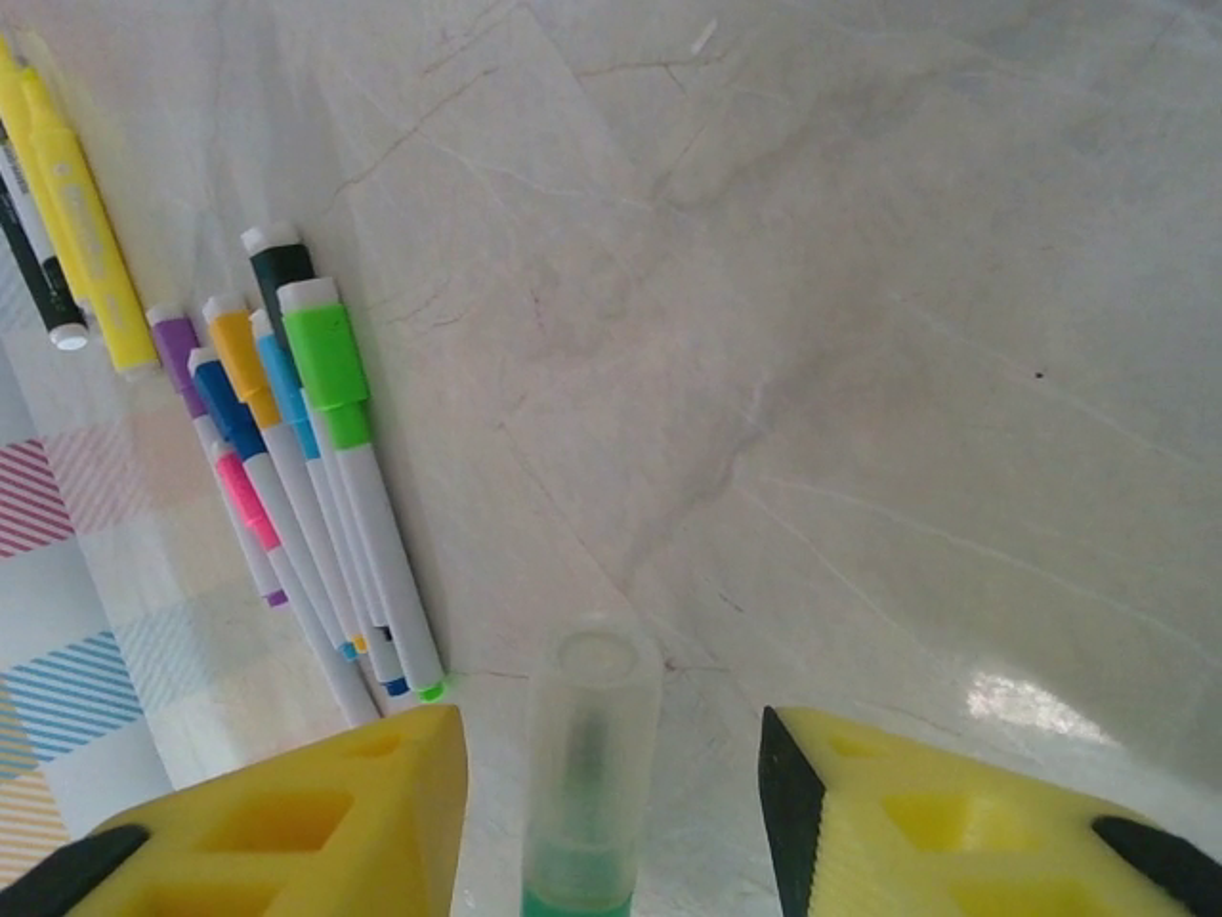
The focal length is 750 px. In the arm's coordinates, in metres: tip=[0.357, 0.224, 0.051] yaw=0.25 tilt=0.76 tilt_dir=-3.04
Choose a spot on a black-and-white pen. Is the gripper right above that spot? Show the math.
Black-and-white pen: pixel (39, 277)
Spot straight below the gripper: (777, 619)
Offset right in the picture ≈ -0.393 m
Offset up in the picture ≈ 0.028 m
Picture right, in the arm's axes = (cos(yaw), sin(yaw)) = (cos(0.25), sin(0.25)) = (0.969, 0.247)
Picture up, in the arm's axes = (-sin(yaw), cos(yaw)) = (-0.247, 0.969)
Move = offset right · picture right + offset up · picture up = -0.393 · (0.969, 0.247) + 0.028 · (-0.247, 0.969) = (-0.388, -0.070) m
Target = tip + move = (0.357, 0.224) + (-0.388, -0.070) = (-0.031, 0.154) m
Distance to move = √((-0.388)² + (-0.070)²) = 0.394 m
Lined up (within 0.02 m)? 0.394 ≥ 0.02, so no
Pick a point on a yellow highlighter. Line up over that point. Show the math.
Yellow highlighter: pixel (86, 230)
Spot straight below the gripper: (777, 619)
Offset right in the picture ≈ -0.298 m
Offset up in the picture ≈ 0.052 m
Picture right, in the arm's axes = (cos(yaw), sin(yaw)) = (cos(0.25), sin(0.25)) = (0.969, 0.247)
Picture up, in the arm's axes = (-sin(yaw), cos(yaw)) = (-0.247, 0.969)
Move = offset right · picture right + offset up · picture up = -0.298 · (0.969, 0.247) + 0.052 · (-0.247, 0.969) = (-0.302, -0.023) m
Target = tip + move = (0.357, 0.224) + (-0.302, -0.023) = (0.055, 0.201) m
Distance to move = √((-0.302)² + (-0.023)²) = 0.303 m
Lined up before moving (within 0.02 m)? 0.303 ≥ 0.02, so no
